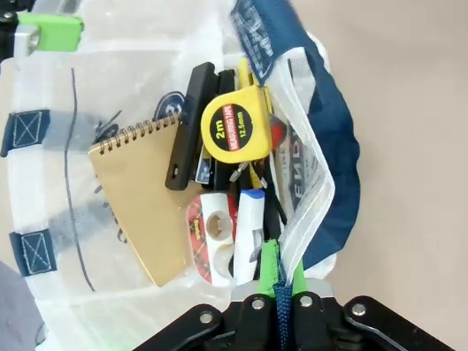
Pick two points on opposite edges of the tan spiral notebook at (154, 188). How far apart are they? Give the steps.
Real span ≈ 14.8 cm
Edges: (130, 126), (186, 266)
Apparent span = √((186 − 130)² + (266 − 126)²) = 151 px
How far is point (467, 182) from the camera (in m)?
0.289
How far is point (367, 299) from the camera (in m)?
0.096
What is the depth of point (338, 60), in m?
0.304
